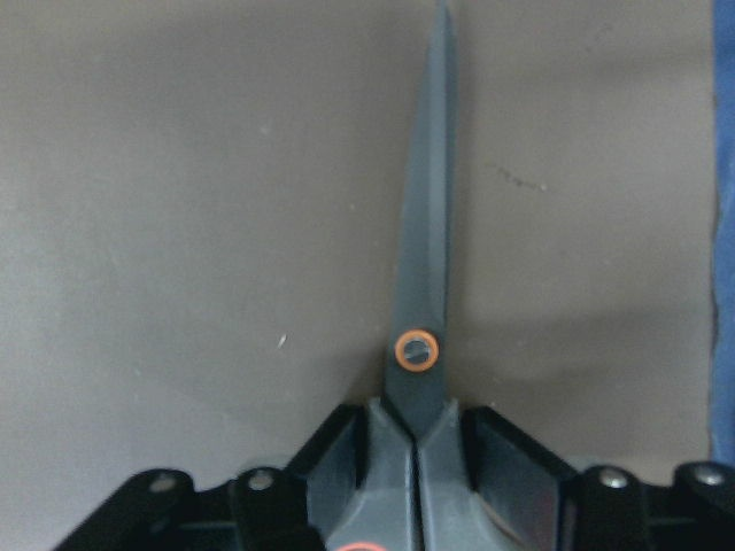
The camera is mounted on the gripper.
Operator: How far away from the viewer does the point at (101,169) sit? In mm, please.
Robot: 138 millimeters.
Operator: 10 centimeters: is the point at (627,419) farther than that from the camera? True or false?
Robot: True.
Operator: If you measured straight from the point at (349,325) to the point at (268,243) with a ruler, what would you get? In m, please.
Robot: 0.030 meters.
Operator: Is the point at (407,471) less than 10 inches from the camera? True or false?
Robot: True.
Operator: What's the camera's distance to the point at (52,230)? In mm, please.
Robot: 141 millimeters.
